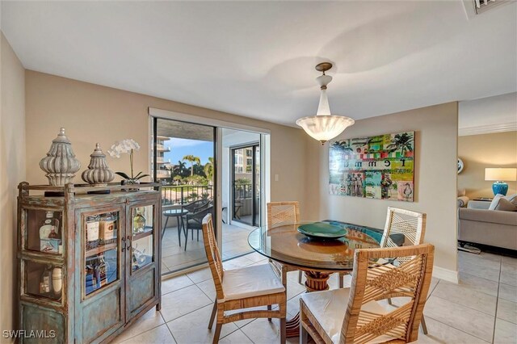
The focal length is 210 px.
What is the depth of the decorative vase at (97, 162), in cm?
168.9
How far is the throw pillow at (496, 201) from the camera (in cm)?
379.9
